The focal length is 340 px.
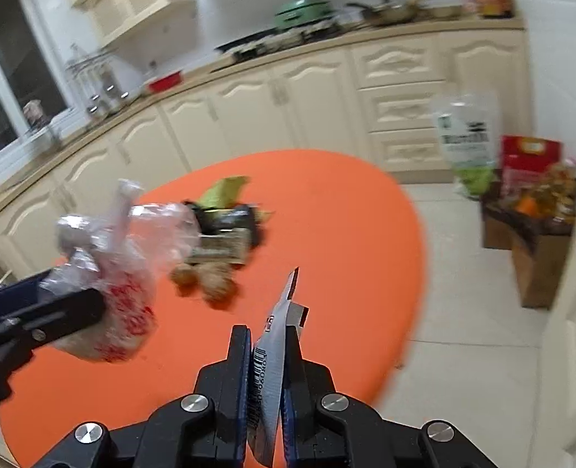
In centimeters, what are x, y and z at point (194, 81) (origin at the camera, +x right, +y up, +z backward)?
(-52.9, 89.4, -179.3)

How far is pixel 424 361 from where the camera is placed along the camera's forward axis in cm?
91.8

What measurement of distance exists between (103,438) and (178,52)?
2677 mm

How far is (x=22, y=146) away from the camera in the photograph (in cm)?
158.8

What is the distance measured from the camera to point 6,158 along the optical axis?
150.3 centimetres

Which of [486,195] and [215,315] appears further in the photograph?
[486,195]

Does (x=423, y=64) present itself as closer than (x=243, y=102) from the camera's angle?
Yes

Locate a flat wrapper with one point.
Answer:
[272,354]

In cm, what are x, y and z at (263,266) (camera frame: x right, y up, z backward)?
(-2.3, -3.1, -31.9)

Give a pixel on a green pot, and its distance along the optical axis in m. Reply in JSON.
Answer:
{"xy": [299, 11], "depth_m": 1.439}

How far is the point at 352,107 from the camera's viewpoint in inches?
61.86

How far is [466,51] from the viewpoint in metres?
1.161

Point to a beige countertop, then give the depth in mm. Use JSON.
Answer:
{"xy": [374, 35], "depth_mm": 1308}

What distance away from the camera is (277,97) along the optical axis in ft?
5.558

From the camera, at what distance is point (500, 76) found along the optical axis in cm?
114.7

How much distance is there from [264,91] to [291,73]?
18.8 centimetres

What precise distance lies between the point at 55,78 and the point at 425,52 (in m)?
2.254

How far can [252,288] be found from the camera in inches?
11.75

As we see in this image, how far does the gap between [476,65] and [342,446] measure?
1.578 metres

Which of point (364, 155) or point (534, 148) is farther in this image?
point (364, 155)
